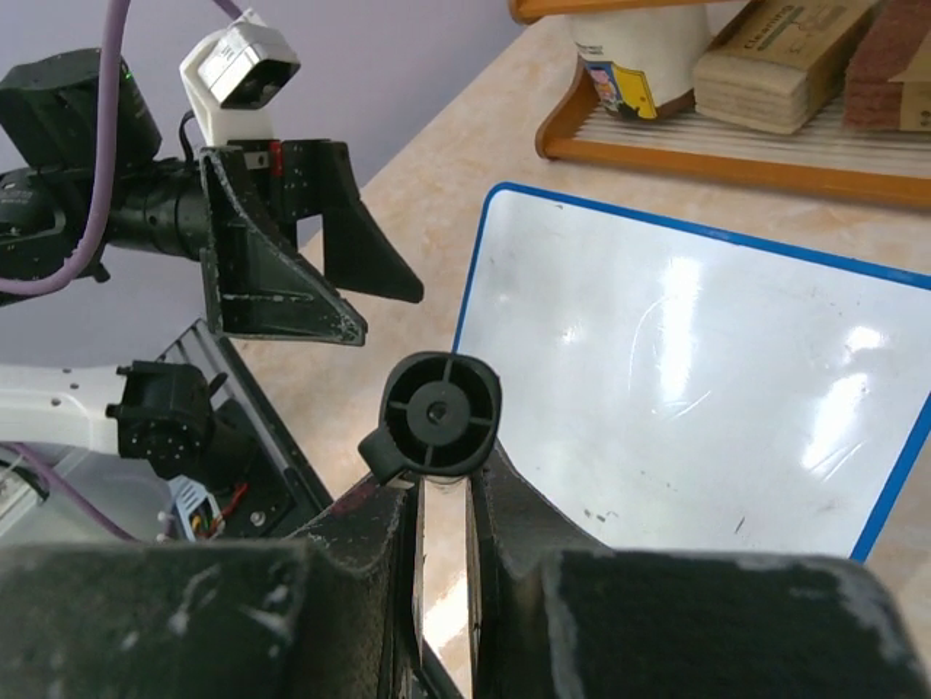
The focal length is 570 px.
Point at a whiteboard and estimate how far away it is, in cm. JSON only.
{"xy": [716, 389], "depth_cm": 30.8}
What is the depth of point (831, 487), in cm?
27.0
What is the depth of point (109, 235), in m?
0.36
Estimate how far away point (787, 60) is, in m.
0.46
